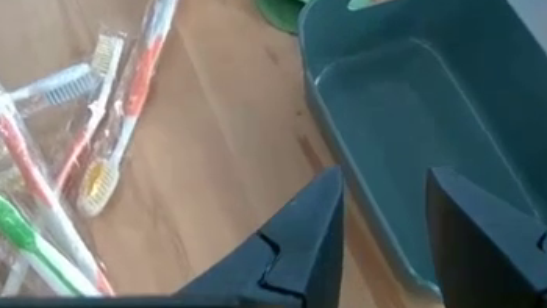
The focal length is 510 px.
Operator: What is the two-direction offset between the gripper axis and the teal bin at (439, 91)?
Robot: It's 6.1 centimetres to the right and 7.3 centimetres down.
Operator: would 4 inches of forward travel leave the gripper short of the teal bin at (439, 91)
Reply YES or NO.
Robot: YES
